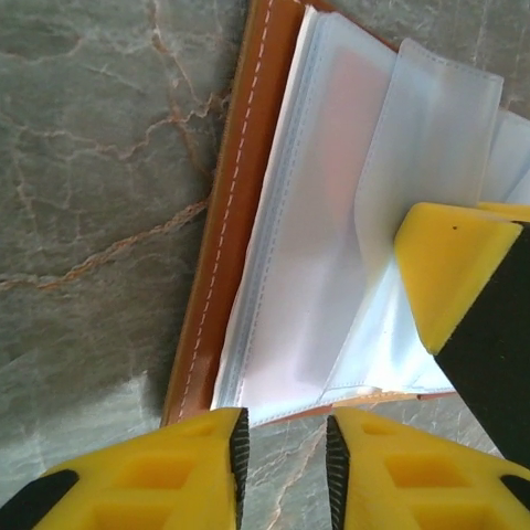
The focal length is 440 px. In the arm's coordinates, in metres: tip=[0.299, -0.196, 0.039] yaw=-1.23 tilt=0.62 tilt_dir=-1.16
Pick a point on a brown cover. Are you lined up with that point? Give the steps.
Brown cover: pixel (273, 24)
Going straight down, the gripper lands at: (232, 370)
Offset right in the image ≈ 0.015 m
Offset up in the image ≈ 0.078 m
Image right, in the arm's axes = (cos(yaw), sin(yaw)) = (cos(-1.23), sin(-1.23)) = (0.334, -0.942)
Image up, in the arm's axes = (-sin(yaw), cos(yaw)) = (0.942, 0.334)
Move = offset right · image right + offset up · image up = 0.015 · (0.334, -0.942) + 0.078 · (0.942, 0.334) = (0.078, 0.012) m
Goal = tip + move = (0.299, -0.196) + (0.078, 0.012) = (0.377, -0.184) m
Distance to move = √(0.078² + 0.012²) = 0.079 m
Lined up (within 0.02 m)? 0.079 ≥ 0.02, so no
